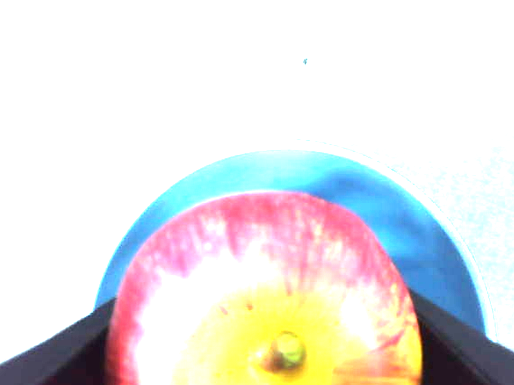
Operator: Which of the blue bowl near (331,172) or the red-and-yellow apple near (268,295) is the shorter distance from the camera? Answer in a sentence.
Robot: That's the red-and-yellow apple.
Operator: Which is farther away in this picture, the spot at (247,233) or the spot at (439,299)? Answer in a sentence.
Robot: The spot at (439,299) is farther.
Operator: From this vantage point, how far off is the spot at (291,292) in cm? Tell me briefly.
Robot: Depth: 7 cm.
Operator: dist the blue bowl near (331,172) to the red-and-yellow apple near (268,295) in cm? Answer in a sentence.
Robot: I'd say 8 cm.
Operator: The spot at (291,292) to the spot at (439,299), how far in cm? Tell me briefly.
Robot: About 8 cm, straight-line.
